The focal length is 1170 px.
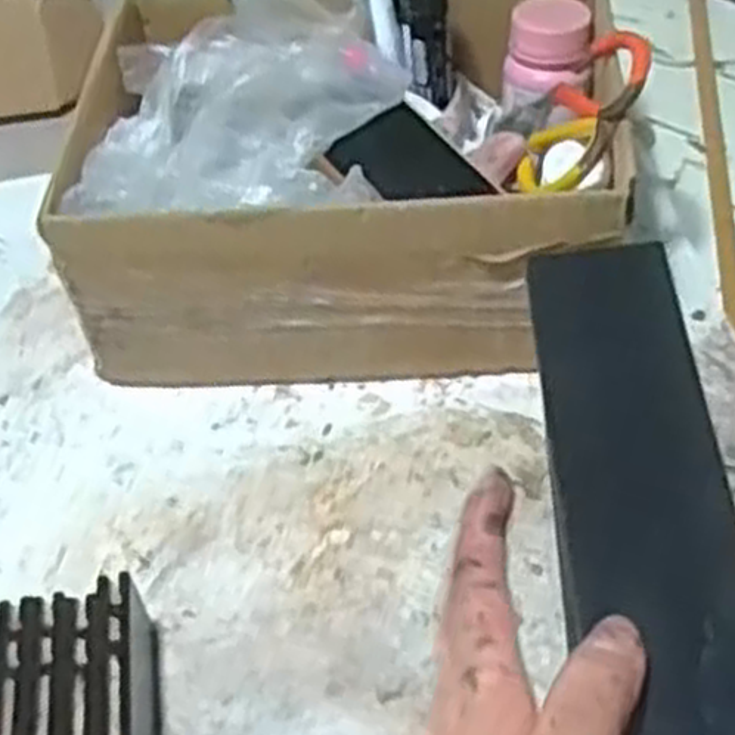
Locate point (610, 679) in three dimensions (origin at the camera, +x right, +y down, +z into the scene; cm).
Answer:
(5.8, 7.5, 27.6)

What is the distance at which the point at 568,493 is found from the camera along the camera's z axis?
0.346 m

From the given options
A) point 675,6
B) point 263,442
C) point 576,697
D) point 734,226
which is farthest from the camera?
point 675,6

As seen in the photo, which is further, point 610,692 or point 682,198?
point 682,198

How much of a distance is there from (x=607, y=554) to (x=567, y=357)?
83 millimetres

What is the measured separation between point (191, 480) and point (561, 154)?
0.275m

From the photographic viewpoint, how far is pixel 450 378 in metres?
0.691

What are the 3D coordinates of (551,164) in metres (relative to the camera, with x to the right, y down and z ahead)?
(0.103, -0.113, 0.659)

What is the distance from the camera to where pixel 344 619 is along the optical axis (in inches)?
22.64

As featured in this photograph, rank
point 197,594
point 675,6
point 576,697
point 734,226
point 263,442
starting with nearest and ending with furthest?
point 576,697 < point 197,594 < point 263,442 < point 734,226 < point 675,6

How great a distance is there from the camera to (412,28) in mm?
744

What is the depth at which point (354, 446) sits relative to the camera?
2.157 feet

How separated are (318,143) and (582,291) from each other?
290 mm

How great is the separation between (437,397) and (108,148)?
238mm

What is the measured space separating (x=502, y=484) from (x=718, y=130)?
1.969 feet

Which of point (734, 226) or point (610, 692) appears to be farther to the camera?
point (734, 226)

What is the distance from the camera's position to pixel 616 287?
41.3 centimetres

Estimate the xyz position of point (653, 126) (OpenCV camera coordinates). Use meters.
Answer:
(0.210, -0.177, 0.863)

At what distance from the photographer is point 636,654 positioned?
11.43 inches

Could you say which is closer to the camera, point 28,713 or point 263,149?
point 28,713

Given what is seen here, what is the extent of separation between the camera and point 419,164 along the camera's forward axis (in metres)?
0.705

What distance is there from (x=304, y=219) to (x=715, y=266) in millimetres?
289

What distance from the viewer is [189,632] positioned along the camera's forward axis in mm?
583
